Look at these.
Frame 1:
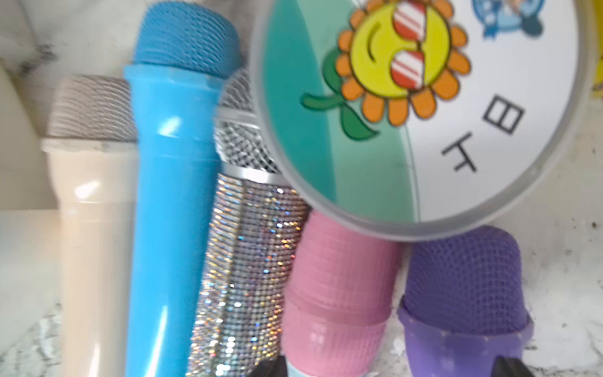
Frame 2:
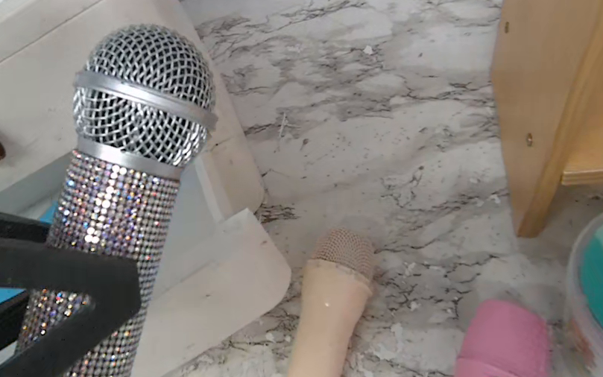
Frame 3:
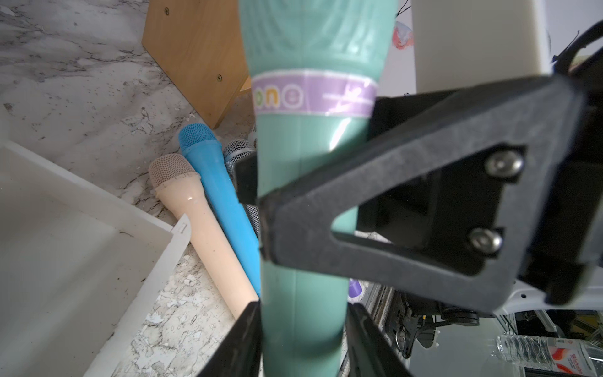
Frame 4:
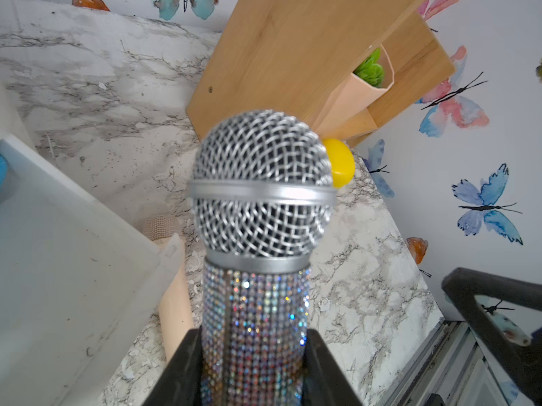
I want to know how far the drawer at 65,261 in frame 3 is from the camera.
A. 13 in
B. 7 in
B
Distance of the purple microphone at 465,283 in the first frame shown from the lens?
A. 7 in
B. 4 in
B
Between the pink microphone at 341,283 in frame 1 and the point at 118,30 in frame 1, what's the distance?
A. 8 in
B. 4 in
A
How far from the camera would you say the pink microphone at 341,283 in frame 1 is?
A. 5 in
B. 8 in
A
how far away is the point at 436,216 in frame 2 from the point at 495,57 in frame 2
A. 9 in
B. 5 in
B
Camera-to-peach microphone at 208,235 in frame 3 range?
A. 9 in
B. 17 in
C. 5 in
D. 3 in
A
